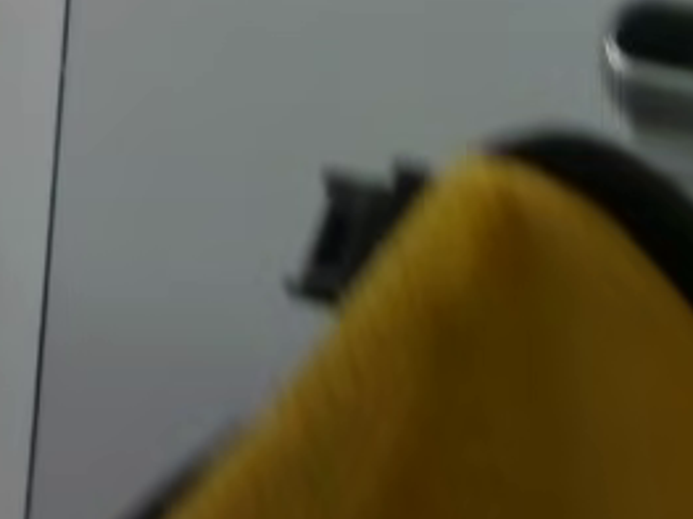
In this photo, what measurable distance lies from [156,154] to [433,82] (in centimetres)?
16.6

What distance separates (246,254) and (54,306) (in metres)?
0.117

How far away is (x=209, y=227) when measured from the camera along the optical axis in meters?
0.924

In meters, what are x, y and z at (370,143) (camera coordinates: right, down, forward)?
(0.014, -0.067, 0.918)

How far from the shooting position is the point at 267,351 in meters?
0.912

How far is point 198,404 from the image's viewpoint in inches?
35.91

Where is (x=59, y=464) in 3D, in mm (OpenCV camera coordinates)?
(-163, 117, 916)

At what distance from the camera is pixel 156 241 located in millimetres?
926

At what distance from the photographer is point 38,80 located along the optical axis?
922mm

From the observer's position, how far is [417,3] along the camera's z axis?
0.923 metres

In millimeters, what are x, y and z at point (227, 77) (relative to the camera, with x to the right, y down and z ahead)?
(-69, -107, 933)

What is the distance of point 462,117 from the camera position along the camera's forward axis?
0.912 metres

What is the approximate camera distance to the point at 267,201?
3.024ft

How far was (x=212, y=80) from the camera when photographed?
3.066 feet
